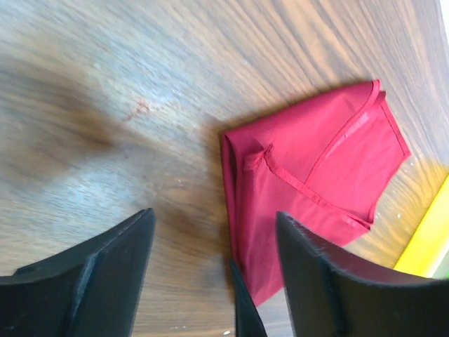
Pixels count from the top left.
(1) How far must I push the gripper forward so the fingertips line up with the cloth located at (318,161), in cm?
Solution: About 12.4 centimeters along the axis.
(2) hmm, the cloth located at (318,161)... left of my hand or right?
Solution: It's right for the cloth located at (318,161).
